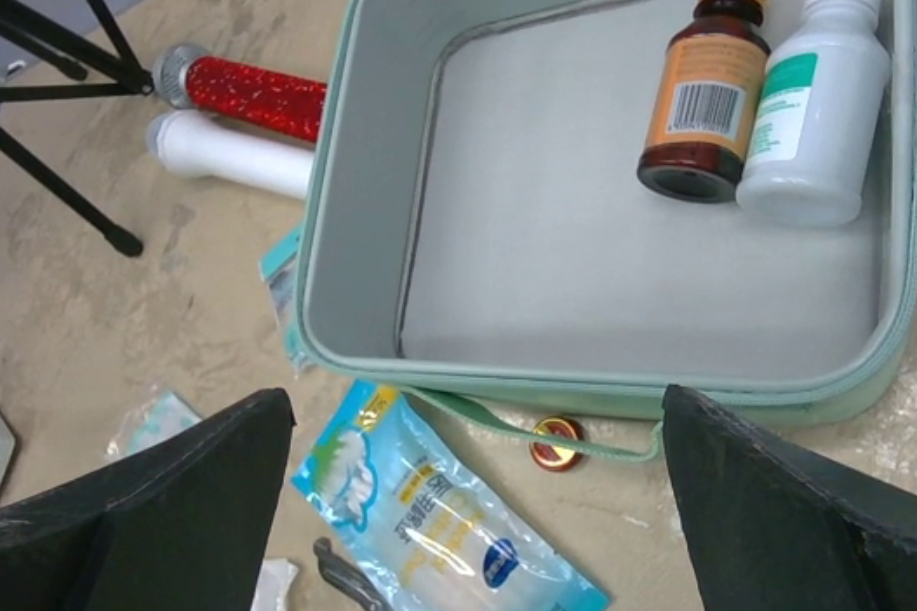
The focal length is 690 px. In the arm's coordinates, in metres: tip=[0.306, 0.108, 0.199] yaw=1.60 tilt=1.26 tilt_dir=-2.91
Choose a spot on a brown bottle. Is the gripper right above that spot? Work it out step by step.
Brown bottle: pixel (710, 87)
Where the gripper would land: (695, 474)
Gap right in the image ≈ 0.036 m
Gap up in the image ≈ 0.148 m
Image right, in the arm's axes = (cos(yaw), sin(yaw)) = (cos(1.60), sin(1.60)) = (-0.029, 1.000)
Image up, in the arm's axes = (-sin(yaw), cos(yaw)) = (-1.000, -0.029)
Move = gap right × image right + gap up × image up = 0.036 × (-0.029, 1.000) + 0.148 × (-1.000, -0.029) = (-0.149, 0.032) m
New position = tip + move = (0.306, 0.108) + (-0.149, 0.032) = (0.157, 0.140) m
Length of the move = √((-0.149)² + 0.032²) = 0.152 m
Lined up (within 0.02 m)? 0.152 ≥ 0.02, so no
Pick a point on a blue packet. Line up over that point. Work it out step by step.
Blue packet: pixel (493, 604)
Where the gripper would land: (695, 474)
Gap right in the image ≈ -0.098 m
Gap up in the image ≈ -0.054 m
Image right, in the arm's axes = (cos(yaw), sin(yaw)) = (cos(1.60), sin(1.60)) = (-0.029, 1.000)
Image up, in the arm's axes = (-sin(yaw), cos(yaw)) = (-1.000, -0.029)
Move = gap right × image right + gap up × image up = -0.098 × (-0.029, 1.000) + (-0.054) × (-1.000, -0.029) = (0.057, -0.096) m
New position = tip + move = (0.306, 0.108) + (0.057, -0.096) = (0.363, 0.012) m
Length of the move = √(0.057² + (-0.096)²) = 0.112 m
Lined up before moving (within 0.02 m)? 0.112 ≥ 0.02, so no
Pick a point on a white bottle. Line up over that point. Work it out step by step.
White bottle: pixel (830, 73)
Where the gripper would land: (695, 474)
Gap right in the image ≈ 0.079 m
Gap up in the image ≈ 0.137 m
Image right, in the arm's axes = (cos(yaw), sin(yaw)) = (cos(1.60), sin(1.60)) = (-0.029, 1.000)
Image up, in the arm's axes = (-sin(yaw), cos(yaw)) = (-1.000, -0.029)
Move = gap right × image right + gap up × image up = 0.079 × (-0.029, 1.000) + 0.137 × (-1.000, -0.029) = (-0.139, 0.075) m
New position = tip + move = (0.306, 0.108) + (-0.139, 0.075) = (0.167, 0.183) m
Length of the move = √((-0.139)² + 0.075²) = 0.158 m
Lined up before moving (within 0.02 m)? 0.158 ≥ 0.02, so no
